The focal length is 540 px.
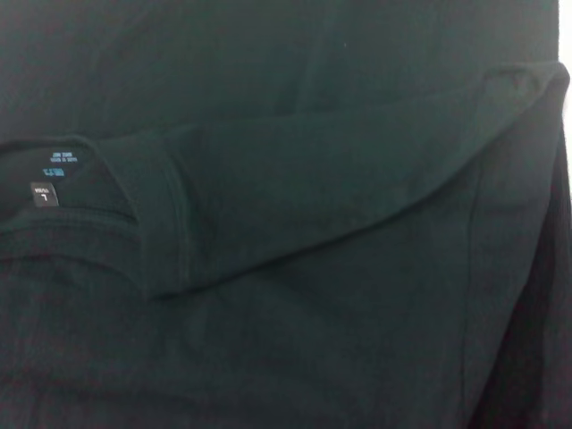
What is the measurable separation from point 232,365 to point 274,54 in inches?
6.80

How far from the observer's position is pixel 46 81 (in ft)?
1.255

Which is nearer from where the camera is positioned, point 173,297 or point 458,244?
point 458,244

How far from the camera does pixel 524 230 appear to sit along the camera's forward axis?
0.217m

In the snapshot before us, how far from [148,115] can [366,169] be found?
148 mm

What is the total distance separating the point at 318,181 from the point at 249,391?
0.326ft

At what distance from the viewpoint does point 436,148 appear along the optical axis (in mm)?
243

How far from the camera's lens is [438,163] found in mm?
239

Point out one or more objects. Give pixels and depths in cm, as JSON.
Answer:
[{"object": "blue label", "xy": [55, 171], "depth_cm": 33.6}, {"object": "small black size tag", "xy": [42, 194], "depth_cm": 33.1}, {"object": "ribbed collar", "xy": [161, 224], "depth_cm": 28.3}]

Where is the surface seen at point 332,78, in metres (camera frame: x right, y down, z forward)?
(0.021, -0.073, 0.286)

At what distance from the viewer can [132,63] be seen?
0.353 m

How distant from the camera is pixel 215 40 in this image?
33.2cm

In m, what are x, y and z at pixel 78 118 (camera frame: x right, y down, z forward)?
(-0.138, -0.063, 0.352)

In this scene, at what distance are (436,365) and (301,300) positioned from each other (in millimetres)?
63

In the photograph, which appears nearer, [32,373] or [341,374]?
[341,374]

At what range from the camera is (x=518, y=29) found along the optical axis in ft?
0.835

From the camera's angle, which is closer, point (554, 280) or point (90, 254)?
point (554, 280)

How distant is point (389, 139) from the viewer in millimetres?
253
